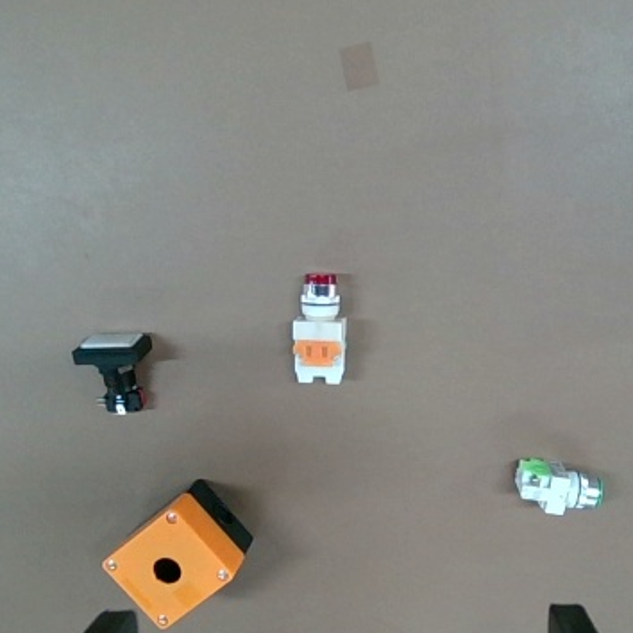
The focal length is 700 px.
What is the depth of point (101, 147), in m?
0.519
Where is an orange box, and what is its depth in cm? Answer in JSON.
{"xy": [185, 555], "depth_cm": 51.8}
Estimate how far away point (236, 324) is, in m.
0.544
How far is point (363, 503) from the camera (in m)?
0.572
